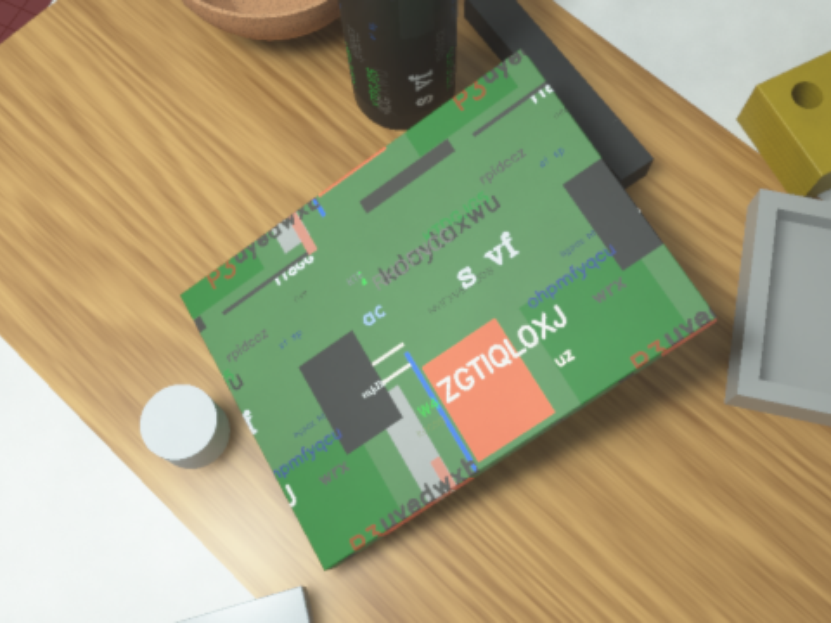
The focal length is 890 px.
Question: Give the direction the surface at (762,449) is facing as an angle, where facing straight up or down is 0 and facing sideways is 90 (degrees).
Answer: 0

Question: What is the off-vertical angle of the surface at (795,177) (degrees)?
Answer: 0

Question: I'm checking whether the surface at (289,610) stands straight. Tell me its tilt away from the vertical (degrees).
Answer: 90

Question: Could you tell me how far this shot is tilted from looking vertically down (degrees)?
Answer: 19

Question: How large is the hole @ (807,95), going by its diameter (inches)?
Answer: 0.6

